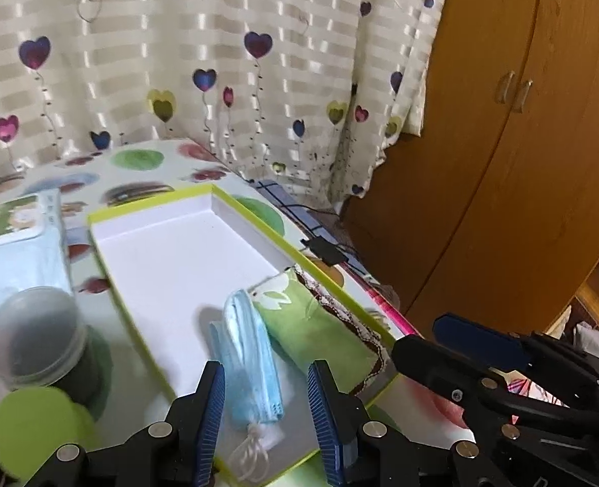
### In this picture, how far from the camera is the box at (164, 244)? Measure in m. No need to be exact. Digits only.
0.29

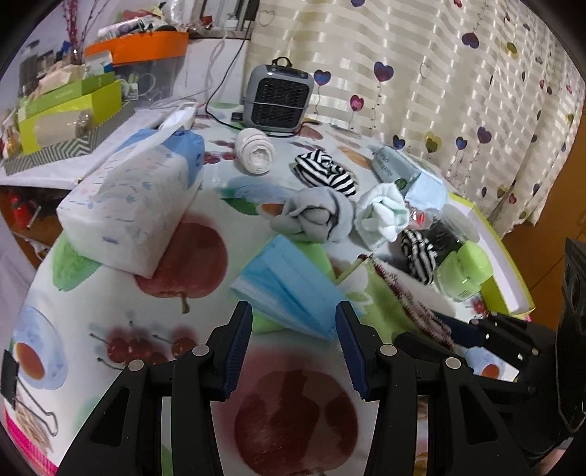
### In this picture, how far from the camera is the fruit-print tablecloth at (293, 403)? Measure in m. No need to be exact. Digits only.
0.12

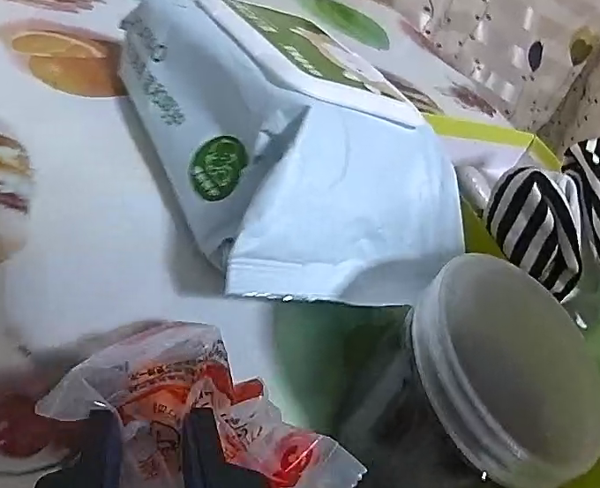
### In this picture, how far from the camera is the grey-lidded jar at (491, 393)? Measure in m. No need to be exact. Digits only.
0.12

